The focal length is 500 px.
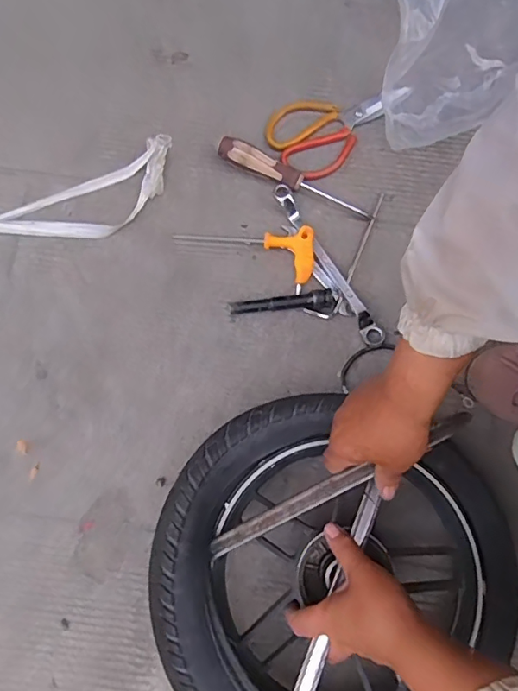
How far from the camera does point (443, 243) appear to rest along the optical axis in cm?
30.3

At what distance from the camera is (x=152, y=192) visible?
2.020 feet

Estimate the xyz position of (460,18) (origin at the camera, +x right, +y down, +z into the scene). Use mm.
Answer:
(280, -453, 689)

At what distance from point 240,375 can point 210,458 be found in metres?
0.127

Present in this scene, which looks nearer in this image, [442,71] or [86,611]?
[86,611]

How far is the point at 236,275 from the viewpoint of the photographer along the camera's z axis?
0.606 meters

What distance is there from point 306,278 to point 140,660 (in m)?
0.453

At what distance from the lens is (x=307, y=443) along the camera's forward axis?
1.646 ft

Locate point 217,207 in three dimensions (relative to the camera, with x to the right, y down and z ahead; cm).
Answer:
(-5.2, -17.4, 62.7)

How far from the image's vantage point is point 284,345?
0.590 metres

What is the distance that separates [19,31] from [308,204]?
18.80 inches

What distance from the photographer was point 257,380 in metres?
0.578

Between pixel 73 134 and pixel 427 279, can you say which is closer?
pixel 427 279

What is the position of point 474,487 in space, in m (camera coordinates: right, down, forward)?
(0.217, 0.143, 0.499)

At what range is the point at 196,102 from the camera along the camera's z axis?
0.658 metres

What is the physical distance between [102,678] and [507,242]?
0.552 m

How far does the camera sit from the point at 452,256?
297 millimetres

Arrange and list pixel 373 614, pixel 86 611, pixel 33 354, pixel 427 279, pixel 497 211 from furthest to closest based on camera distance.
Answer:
pixel 33 354, pixel 86 611, pixel 373 614, pixel 427 279, pixel 497 211

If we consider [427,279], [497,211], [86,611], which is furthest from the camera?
[86,611]

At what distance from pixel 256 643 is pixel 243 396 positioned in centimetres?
25.8

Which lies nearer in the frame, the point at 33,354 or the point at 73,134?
the point at 33,354

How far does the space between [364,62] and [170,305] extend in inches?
16.63

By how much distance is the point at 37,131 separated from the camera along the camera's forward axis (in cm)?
64.1
